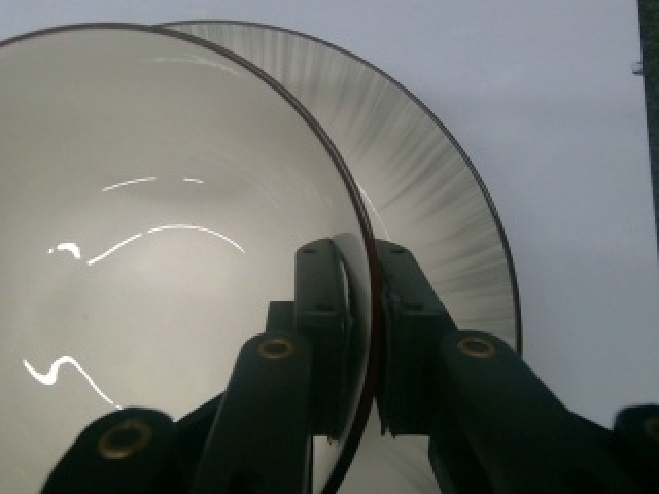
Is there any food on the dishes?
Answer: No, there is no food visible on them.
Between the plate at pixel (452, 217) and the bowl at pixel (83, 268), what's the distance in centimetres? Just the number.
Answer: 11.0
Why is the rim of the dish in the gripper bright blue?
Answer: It's actually dark brown.
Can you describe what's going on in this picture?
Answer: A dark two-fingered gripper is pinching the edge of a glossy, pale round dish with a dark rim. Another round dish with grey streaks radiating toward its edge sits partly behind it. Both are over a plain, pale surface.
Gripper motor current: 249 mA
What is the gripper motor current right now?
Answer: 249 mA
